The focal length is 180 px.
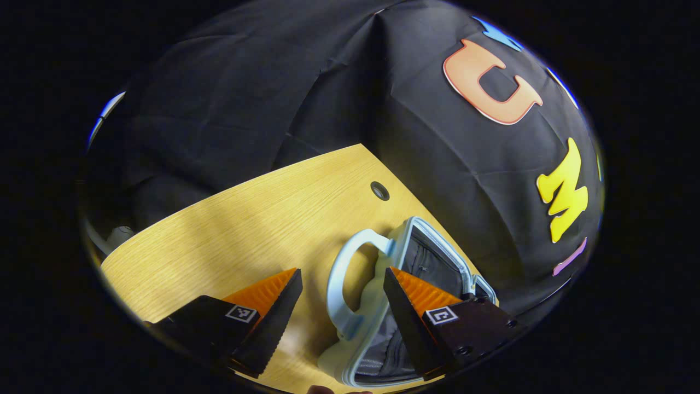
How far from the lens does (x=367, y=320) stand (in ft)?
0.368

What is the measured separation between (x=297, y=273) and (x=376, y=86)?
0.467 meters

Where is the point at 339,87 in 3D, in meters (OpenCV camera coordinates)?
(-0.025, -0.315, 0.348)

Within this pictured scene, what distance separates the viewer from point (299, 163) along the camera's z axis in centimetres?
24.1

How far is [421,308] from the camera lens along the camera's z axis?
0.072m

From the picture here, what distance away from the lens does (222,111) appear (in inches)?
10.47

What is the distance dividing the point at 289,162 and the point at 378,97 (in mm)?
348

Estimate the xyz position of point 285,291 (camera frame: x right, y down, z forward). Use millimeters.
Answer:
(-42, 70, 94)

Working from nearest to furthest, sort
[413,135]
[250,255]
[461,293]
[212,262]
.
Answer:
[212,262] → [250,255] → [461,293] → [413,135]

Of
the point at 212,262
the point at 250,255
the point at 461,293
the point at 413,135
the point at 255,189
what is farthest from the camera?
the point at 413,135

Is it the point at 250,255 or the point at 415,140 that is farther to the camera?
the point at 415,140

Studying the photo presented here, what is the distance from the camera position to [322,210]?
0.715 feet

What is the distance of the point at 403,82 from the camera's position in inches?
12.57

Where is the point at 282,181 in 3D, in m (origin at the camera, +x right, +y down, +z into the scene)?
(-0.082, -0.023, 0.201)

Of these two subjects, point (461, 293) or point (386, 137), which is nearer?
point (461, 293)

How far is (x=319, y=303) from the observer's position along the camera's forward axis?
13.8 centimetres

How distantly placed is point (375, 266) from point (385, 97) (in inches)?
16.49

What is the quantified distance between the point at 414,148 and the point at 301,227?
1.157 feet

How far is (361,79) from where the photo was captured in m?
0.336

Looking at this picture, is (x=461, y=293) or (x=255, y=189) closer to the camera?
(x=255, y=189)

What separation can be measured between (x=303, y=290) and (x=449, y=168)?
1.386 ft

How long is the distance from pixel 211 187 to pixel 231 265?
1.505 ft

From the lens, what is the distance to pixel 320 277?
159 mm
